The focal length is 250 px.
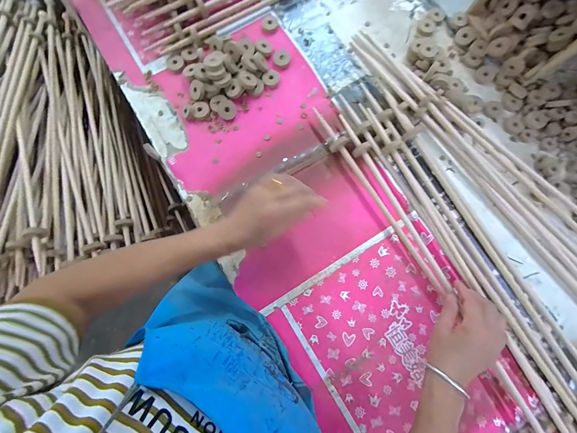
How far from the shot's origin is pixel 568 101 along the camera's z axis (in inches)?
19.19

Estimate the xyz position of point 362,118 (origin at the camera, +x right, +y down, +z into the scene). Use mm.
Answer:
(140, -187, 478)

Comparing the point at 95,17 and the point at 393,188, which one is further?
the point at 95,17

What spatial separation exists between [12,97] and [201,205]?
1.710 feet

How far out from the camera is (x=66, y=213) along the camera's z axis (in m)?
0.53

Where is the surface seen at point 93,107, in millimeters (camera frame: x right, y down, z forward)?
(-474, -264, 611)

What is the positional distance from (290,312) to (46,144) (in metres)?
0.65

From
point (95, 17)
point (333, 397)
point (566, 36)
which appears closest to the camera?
point (333, 397)

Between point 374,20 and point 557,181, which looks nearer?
point 557,181

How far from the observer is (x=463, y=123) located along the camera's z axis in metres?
0.48

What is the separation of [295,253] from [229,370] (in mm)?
221

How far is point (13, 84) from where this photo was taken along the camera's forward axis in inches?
21.92

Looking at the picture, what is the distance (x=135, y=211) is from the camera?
0.59m

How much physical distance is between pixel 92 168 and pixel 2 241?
209mm

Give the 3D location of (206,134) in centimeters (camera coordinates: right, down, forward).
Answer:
(-15.7, -15.8, 48.3)

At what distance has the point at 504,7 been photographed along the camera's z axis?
0.50 meters

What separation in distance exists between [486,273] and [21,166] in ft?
3.07

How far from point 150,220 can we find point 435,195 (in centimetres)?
62.5

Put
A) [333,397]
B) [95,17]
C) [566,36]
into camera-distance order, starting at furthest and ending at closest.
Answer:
[95,17] > [566,36] > [333,397]

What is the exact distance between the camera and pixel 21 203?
0.51 m

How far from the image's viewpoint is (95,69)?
60.2 centimetres

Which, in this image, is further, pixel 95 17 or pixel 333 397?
pixel 95 17

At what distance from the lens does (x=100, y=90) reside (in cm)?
60.1
